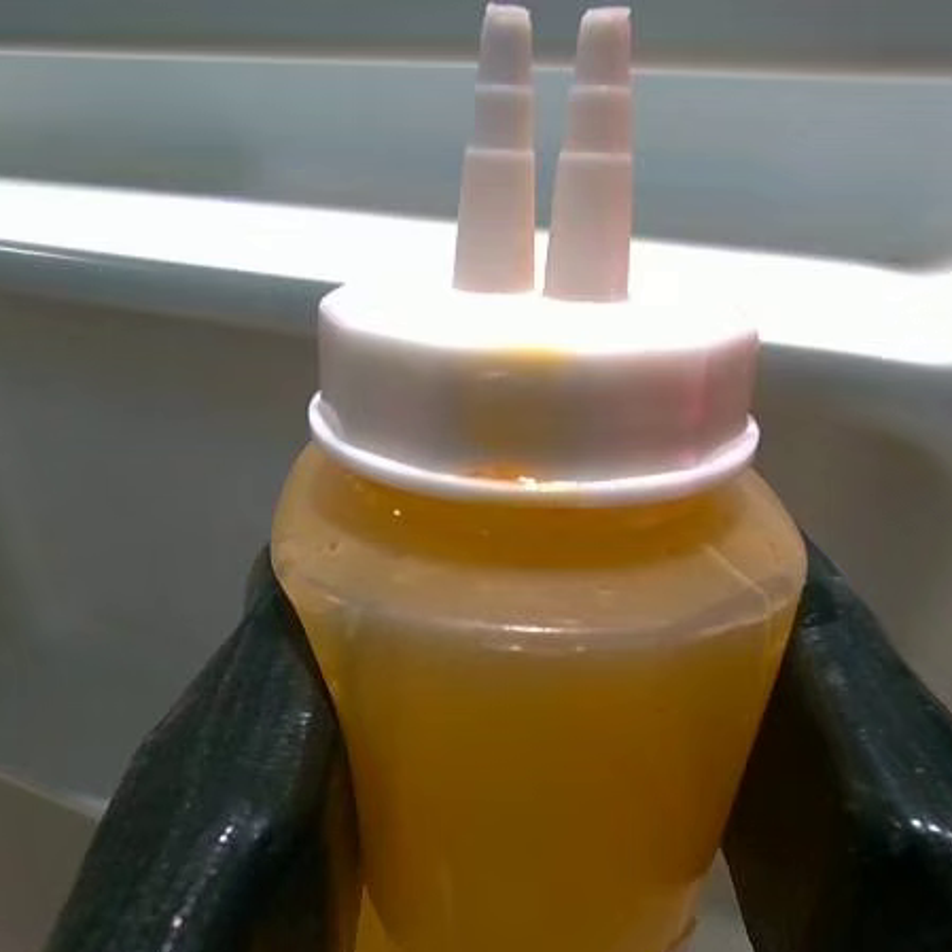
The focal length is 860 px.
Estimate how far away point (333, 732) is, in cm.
6.2
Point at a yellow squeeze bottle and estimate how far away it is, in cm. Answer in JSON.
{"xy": [539, 562], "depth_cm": 6.1}
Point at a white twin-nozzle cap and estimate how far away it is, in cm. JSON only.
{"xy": [594, 391], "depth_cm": 5.8}
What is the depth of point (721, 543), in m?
0.07
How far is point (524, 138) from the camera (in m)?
0.07
